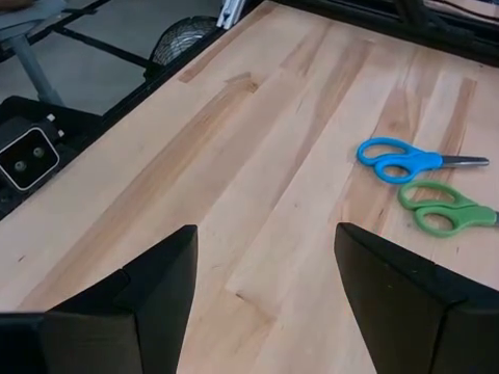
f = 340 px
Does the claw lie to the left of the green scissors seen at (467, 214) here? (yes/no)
Yes
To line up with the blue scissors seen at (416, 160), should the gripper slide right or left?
Right
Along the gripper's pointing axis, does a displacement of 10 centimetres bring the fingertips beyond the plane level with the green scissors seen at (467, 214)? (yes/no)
No
